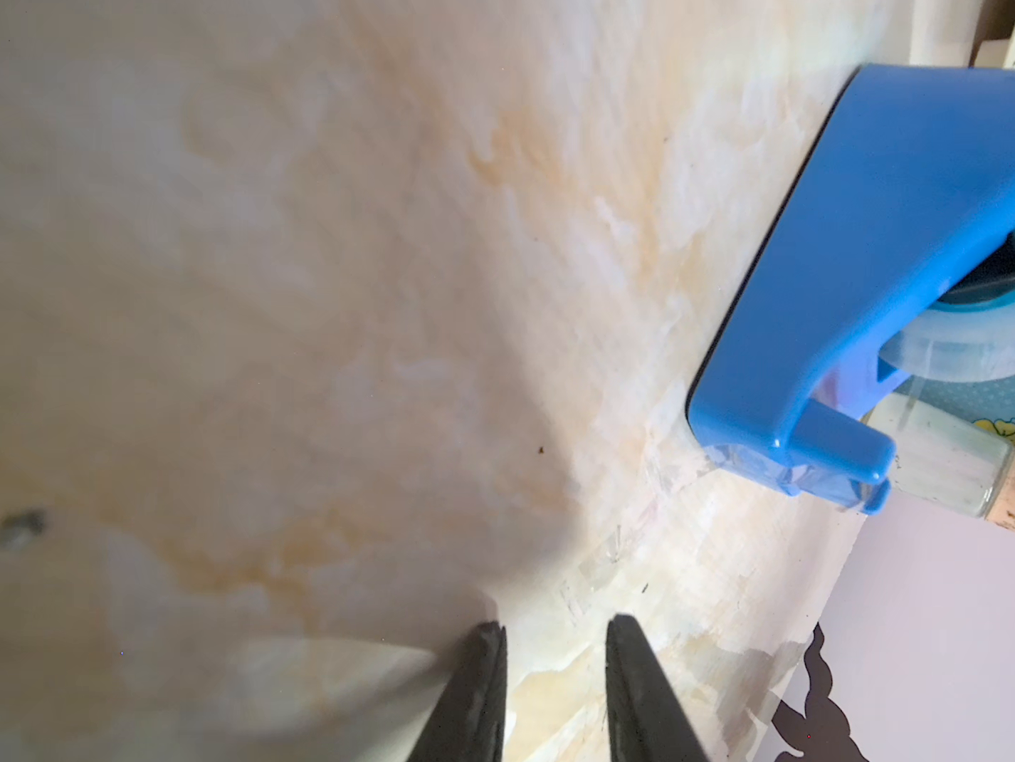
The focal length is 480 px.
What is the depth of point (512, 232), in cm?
6.8
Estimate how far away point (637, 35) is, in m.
0.072
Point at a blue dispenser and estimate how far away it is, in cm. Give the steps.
Position in the image: (881, 265)
Opposite edges: (773, 462), (976, 71)
Size in pixels = sqrt((976 - 773)**2 + (462 - 71)**2) = 441 px
Real size ~ 10.5 cm
Depth = focal length * real size / size in pixels = 480 * 10.5 / 441 = 11.4 cm
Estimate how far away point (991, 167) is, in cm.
10.9
